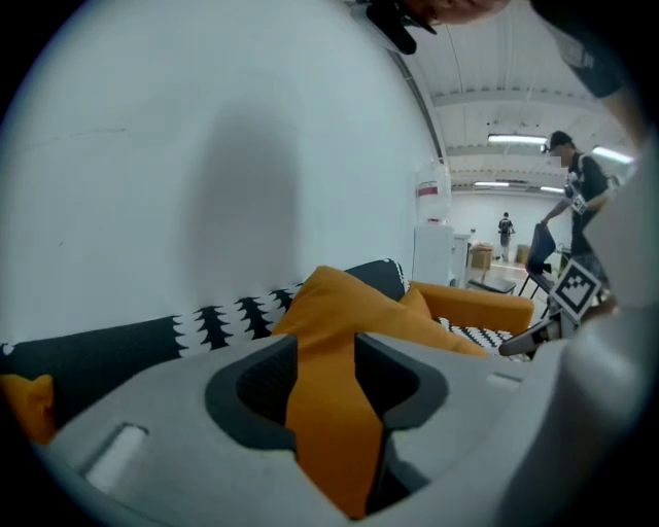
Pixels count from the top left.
**Which is at a greater distance from the camera, point (424, 134) or point (200, 237)?**
point (424, 134)

**What's the z-distance of point (296, 242) from the camera in cm? Round it. Number only.**
33

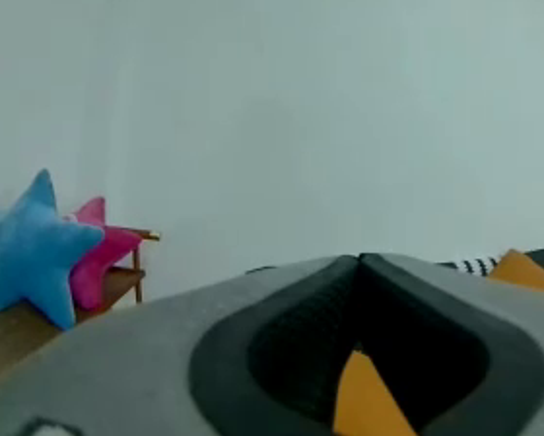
**What's the z-distance of point (375, 0) from the camera in cm? Round it. Number only.**
86

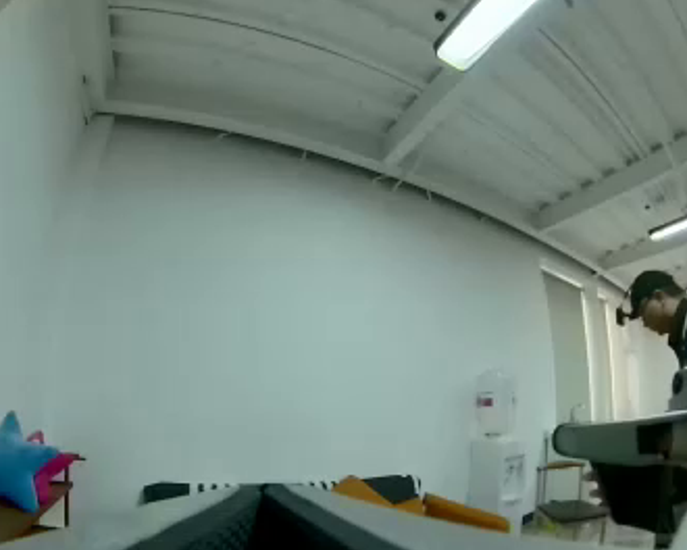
**What's the z-distance of point (40, 176) from the camera in cm? Round it. Number only.**
98

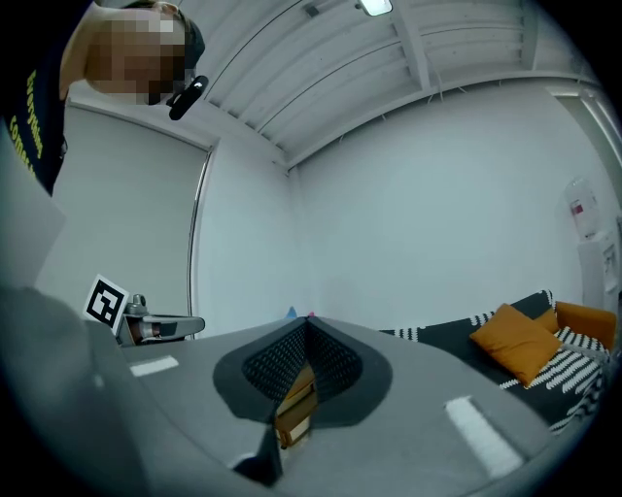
**What's the z-distance of point (272, 164) from the camera in cm? Round it. Number only.**
166

